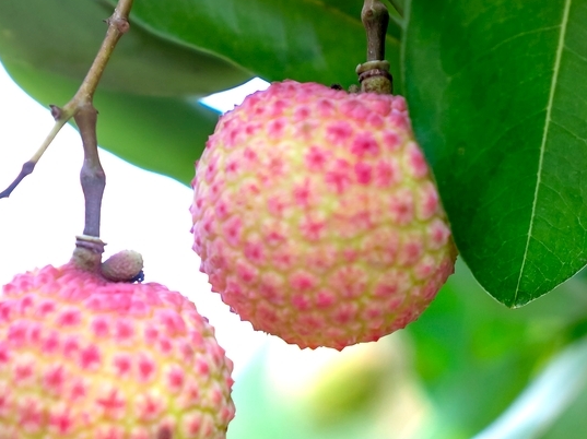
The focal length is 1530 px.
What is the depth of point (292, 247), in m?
0.182
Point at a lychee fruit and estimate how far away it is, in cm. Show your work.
Location: (320, 215)
Edge pixels: (245, 99), (395, 330)
Apparent size = sqrt((395 - 245)^2 + (330 - 99)^2) = 275 px
Actual size ≈ 3.3 cm
Distance = focal length * actual size / apparent size = 1530 * 3.3 / 275 = 18.4 cm
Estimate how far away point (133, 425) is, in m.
0.180
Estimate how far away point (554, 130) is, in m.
0.186
